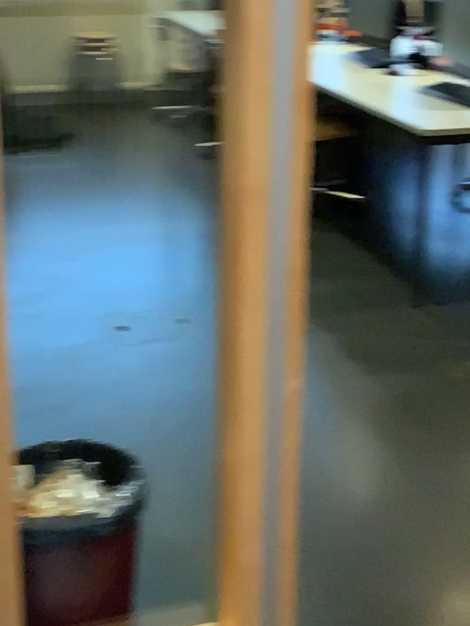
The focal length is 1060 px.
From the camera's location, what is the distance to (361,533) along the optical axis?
279cm

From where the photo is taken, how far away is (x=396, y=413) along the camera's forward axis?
11.1 ft

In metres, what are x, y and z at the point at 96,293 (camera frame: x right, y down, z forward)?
(-0.55, -0.08, 4.26)

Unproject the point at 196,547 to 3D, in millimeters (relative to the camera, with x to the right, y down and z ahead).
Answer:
(-89, 544, 2536)

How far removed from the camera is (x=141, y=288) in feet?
14.1

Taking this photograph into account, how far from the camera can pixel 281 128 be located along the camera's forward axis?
1805mm

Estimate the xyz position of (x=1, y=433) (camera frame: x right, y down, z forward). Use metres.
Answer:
(-0.41, 0.21, 1.88)

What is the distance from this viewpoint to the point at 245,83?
1768mm

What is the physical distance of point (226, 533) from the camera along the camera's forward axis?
6.92 feet

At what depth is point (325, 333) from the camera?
3.96m

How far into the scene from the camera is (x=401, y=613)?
248 cm

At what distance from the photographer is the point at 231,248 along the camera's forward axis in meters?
1.91
